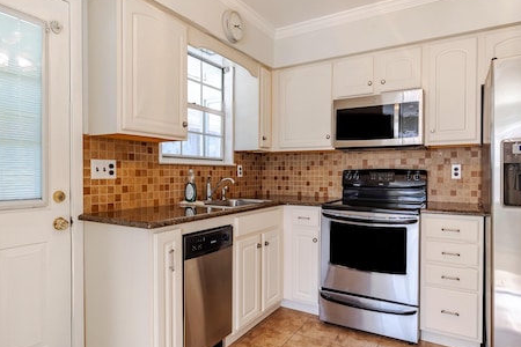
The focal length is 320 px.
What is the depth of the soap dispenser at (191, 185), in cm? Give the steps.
Opposite edges: (190, 168), (190, 202)
True size ≈ 25.6 cm
Size in pixels = 202 - 168 = 34 px
Depth = focal length * true size / size in pixels = 320 * 25.6 / 34 = 240.9 cm
